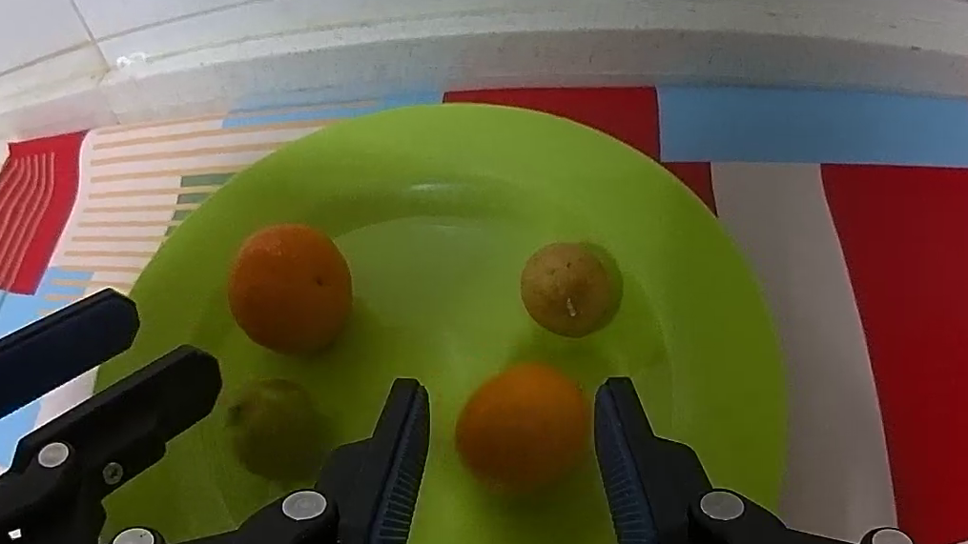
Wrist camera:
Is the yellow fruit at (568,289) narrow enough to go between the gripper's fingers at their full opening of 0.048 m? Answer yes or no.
Yes
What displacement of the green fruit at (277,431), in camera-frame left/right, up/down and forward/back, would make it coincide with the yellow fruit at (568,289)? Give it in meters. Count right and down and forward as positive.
[0.08, -0.04, 0.01]
